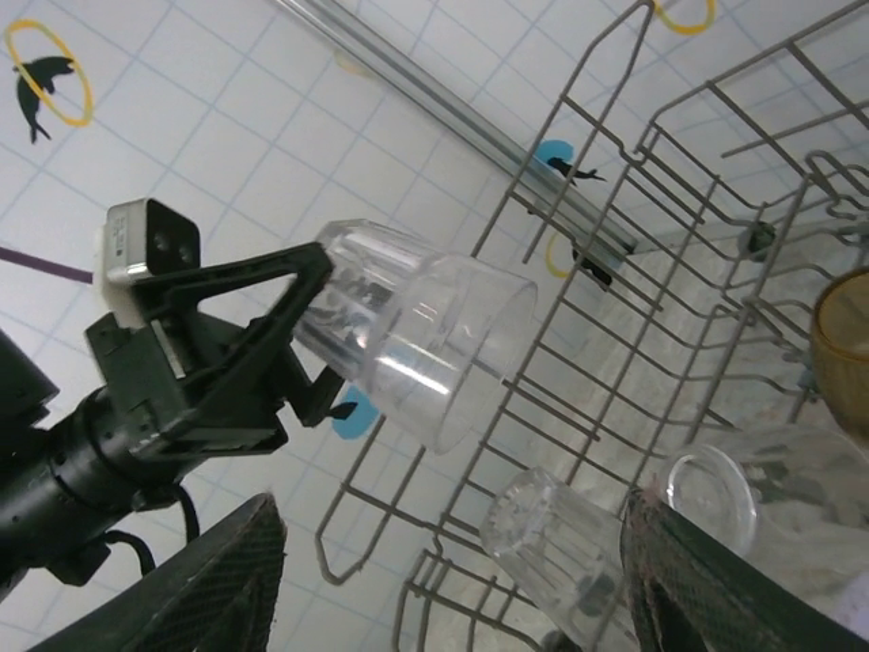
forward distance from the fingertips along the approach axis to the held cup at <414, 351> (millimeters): 111
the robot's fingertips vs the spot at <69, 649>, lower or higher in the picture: higher
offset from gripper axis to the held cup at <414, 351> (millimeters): 13 to the left / 26 down
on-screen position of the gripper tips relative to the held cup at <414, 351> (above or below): below
